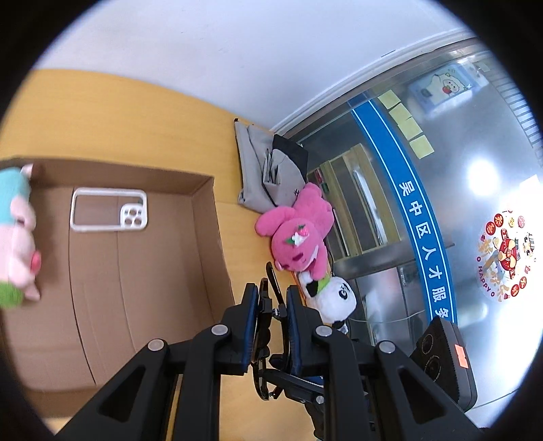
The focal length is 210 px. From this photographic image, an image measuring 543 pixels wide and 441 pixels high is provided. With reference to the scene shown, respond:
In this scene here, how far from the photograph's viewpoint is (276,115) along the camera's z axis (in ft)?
2.543

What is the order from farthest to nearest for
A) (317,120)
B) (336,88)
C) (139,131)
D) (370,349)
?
1. (317,120)
2. (336,88)
3. (139,131)
4. (370,349)

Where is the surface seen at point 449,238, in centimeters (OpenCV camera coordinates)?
(60.5, 1.7, 52.1)

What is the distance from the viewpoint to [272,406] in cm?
38.7

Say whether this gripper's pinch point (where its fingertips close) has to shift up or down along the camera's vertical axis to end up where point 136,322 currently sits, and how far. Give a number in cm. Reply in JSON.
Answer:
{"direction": "down", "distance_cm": 11.1}

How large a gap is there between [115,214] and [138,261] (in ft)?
0.316

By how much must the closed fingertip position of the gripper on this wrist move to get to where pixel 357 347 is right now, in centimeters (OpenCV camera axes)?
(3.2, 0.7, -6.6)

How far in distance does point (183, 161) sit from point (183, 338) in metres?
0.398

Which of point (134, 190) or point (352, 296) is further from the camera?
point (352, 296)

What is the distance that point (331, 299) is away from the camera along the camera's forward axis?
0.542 m

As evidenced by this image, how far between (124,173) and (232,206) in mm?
301

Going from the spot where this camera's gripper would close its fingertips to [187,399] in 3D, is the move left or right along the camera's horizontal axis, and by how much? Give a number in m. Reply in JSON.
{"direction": "left", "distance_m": 0.022}

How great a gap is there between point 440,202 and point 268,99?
0.731m

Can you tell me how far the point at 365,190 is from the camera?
2.437ft

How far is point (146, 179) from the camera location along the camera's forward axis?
0.319 meters

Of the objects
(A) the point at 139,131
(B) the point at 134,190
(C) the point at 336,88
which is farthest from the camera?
(C) the point at 336,88

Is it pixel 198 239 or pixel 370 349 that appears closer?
pixel 370 349

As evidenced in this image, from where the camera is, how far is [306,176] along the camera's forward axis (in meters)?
0.907

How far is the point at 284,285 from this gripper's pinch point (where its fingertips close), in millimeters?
462

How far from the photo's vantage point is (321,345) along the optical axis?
6.7 centimetres

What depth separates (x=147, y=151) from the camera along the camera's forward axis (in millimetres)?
386

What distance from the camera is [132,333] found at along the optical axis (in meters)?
0.254

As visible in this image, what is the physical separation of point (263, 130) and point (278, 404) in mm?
892

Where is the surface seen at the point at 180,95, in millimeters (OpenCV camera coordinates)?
(-293, -441, 509)

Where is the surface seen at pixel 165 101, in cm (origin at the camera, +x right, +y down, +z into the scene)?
(-31.1, -39.0, 46.1)

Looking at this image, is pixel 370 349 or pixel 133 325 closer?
pixel 370 349

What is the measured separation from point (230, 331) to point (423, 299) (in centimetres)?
78.7
